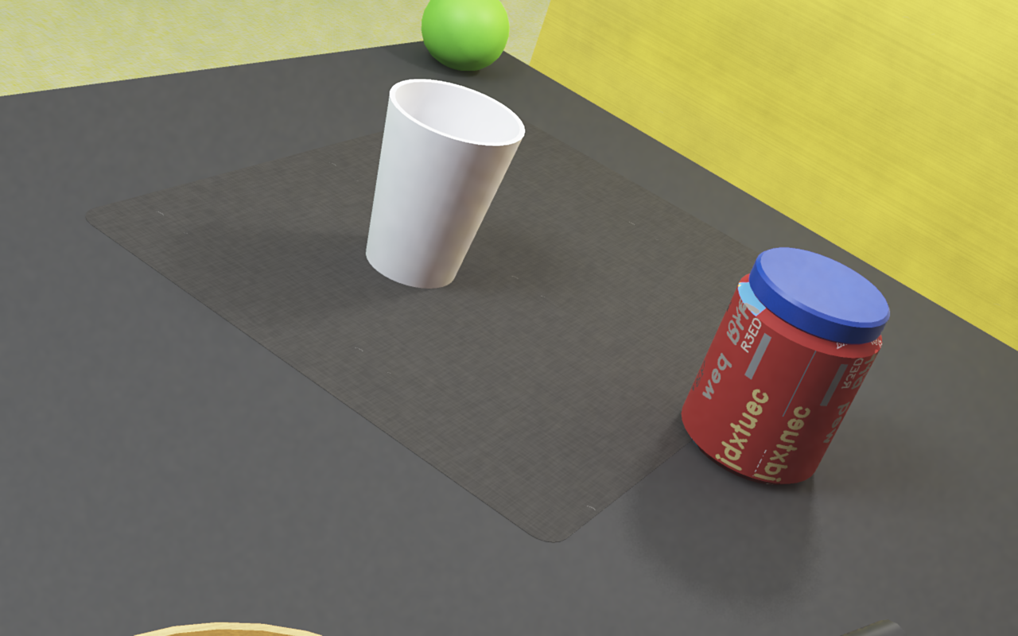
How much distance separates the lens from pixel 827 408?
768mm

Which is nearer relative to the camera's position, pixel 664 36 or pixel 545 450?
pixel 545 450

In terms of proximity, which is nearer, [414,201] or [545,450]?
[545,450]

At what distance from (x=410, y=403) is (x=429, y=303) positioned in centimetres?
11.4

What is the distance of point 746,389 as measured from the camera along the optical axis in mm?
770

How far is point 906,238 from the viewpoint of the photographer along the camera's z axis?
124.3 centimetres

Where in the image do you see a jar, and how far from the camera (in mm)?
(785,366), 754 mm

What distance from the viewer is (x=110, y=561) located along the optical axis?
59.0 centimetres

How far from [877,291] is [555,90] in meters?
0.530

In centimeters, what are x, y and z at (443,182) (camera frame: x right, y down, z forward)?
(-3.9, -8.2, 82.1)

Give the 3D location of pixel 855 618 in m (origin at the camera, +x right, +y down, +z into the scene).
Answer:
(0.182, 0.158, 0.717)

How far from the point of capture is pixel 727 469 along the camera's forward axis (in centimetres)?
79.6

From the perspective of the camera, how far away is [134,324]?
0.742 metres

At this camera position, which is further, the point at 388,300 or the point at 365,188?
the point at 365,188

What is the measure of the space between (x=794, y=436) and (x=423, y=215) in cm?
25.8

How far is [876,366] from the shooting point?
974 mm

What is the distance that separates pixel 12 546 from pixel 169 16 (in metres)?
2.321

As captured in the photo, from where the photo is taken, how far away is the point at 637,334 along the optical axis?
2.971 ft
